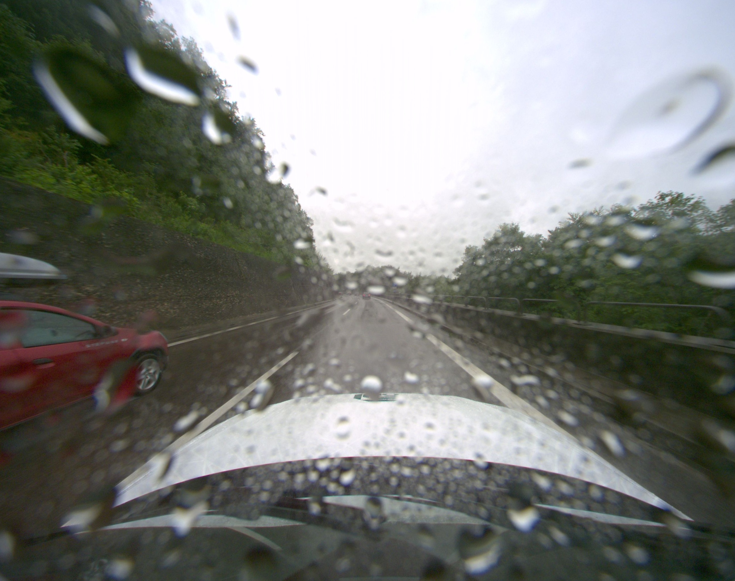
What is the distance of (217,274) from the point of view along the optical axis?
47.1 ft

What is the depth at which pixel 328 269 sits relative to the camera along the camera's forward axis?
6683 cm

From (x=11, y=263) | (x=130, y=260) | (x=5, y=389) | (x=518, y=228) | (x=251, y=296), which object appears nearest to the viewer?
(x=5, y=389)

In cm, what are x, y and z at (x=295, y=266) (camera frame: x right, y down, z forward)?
(-831, -237, 2942)

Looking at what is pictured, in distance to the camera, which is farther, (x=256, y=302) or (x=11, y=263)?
(x=256, y=302)

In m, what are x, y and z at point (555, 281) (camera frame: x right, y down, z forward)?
(17.72, -0.67, 26.58)

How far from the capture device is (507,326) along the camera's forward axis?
714cm

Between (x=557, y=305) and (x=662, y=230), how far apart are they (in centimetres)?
1084

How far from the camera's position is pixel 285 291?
981 inches

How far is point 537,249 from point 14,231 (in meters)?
34.5

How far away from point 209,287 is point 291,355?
8.87 metres

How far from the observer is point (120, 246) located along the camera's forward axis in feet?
29.5

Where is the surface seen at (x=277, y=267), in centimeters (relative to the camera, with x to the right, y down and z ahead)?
(-868, -188, 2496)

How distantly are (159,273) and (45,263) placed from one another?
3.48 m

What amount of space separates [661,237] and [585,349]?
15726mm

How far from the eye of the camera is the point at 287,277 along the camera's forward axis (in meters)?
27.2

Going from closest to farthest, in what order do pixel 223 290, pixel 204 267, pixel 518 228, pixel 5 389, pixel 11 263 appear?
pixel 5 389 < pixel 11 263 < pixel 204 267 < pixel 223 290 < pixel 518 228

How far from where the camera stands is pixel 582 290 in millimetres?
29460

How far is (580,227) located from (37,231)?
40960mm

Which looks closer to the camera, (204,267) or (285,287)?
(204,267)

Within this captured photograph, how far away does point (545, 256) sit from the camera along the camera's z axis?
26.5 metres

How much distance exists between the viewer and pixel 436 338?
872 centimetres

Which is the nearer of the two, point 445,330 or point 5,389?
point 5,389
